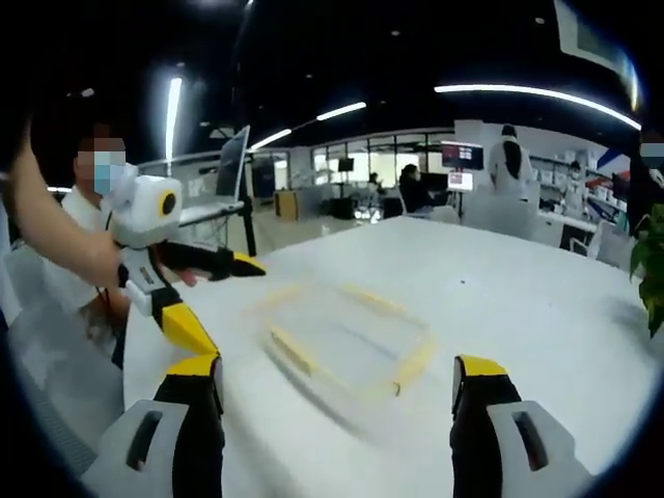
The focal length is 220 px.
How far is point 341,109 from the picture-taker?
153.20 inches

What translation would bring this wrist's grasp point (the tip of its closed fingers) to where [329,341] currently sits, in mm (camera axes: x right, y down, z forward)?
(-20, 60, 150)

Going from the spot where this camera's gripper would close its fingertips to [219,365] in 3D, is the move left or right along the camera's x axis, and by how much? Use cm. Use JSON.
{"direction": "left", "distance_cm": 7.0}

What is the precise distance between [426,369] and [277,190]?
5306 mm

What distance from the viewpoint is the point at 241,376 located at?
214 millimetres

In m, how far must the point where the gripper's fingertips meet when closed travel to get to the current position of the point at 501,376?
0.088

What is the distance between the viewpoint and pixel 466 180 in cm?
252.0

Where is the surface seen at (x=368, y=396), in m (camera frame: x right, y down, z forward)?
(0.034, 0.145, 0.190)

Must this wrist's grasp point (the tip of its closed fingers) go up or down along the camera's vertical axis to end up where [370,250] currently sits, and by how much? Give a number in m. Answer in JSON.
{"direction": "up", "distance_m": 0.070}

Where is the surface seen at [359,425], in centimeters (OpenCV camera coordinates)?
(2.2, 15.8, 15.8)

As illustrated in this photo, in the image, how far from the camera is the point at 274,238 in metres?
3.475

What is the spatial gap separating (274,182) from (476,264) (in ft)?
18.130

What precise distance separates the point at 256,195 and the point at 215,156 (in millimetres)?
1534

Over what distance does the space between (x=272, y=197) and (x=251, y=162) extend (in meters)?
1.107

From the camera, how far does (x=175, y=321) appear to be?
119mm

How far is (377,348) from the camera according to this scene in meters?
0.261

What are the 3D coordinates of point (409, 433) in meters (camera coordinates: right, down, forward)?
(0.067, 0.161, 0.142)

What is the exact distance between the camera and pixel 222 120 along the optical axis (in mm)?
3566

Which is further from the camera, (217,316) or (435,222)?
(435,222)

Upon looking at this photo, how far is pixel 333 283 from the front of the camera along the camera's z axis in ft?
1.432

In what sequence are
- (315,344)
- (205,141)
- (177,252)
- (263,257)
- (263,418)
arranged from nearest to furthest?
(263,418)
(177,252)
(315,344)
(263,257)
(205,141)

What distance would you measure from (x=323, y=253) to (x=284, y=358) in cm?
39.5

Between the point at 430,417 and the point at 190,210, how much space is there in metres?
0.867

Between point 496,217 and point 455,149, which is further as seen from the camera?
point 455,149

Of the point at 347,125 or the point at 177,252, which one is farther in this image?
the point at 347,125

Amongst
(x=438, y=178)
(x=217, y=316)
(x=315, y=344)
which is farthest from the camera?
(x=438, y=178)

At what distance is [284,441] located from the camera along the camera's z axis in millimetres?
141
